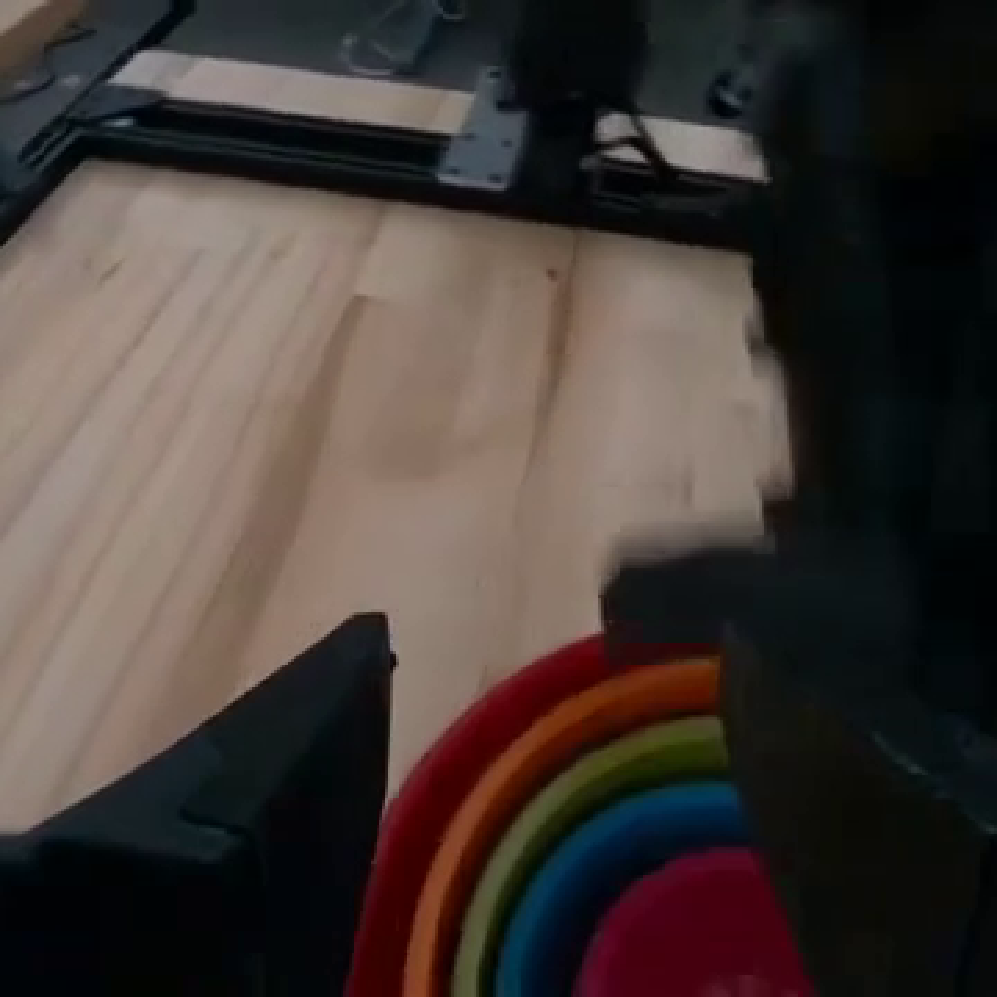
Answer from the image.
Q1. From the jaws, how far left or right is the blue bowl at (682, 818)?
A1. I'd say 52 mm to the right.

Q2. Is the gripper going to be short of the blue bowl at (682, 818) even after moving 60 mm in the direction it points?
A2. Yep.

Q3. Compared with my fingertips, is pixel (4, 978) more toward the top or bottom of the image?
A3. Pixel (4, 978) is nearer the bottom of the image than the fingertips.

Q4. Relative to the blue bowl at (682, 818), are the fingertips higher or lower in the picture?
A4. In the picture, the fingertips appear higher than the blue bowl at (682, 818).

